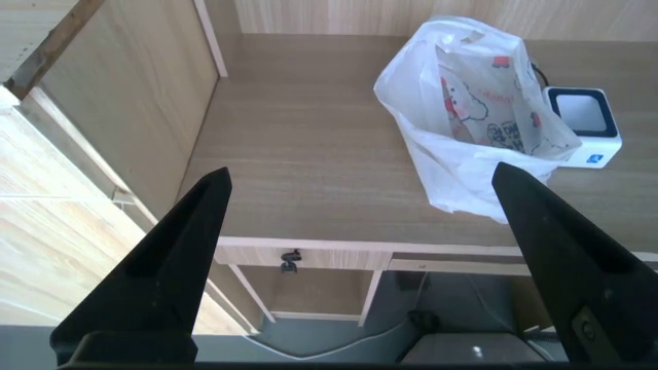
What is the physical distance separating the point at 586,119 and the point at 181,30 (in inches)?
23.00

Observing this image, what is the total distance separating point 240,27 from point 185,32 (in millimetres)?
229

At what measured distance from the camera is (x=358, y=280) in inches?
39.80

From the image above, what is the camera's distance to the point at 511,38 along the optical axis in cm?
52.7

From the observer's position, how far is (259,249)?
0.48 meters

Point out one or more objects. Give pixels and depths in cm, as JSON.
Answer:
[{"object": "small dark fitting", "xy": [292, 258], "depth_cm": 48.5}]

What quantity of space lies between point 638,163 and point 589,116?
122 mm

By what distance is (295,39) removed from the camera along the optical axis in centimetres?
69.0

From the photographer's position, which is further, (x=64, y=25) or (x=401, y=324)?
(x=401, y=324)

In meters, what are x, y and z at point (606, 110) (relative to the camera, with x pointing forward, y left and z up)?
(0.490, -0.410, 0.119)

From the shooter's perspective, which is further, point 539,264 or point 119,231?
point 119,231

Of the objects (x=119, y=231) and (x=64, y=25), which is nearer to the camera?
(x=64, y=25)

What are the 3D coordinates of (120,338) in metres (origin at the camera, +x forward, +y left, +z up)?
(0.067, 0.039, -0.028)

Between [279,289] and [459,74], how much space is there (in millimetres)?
723

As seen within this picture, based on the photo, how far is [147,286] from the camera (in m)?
0.08

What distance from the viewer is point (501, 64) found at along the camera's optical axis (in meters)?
0.56

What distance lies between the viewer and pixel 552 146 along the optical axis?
1.451 ft

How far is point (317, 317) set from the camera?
3.339ft
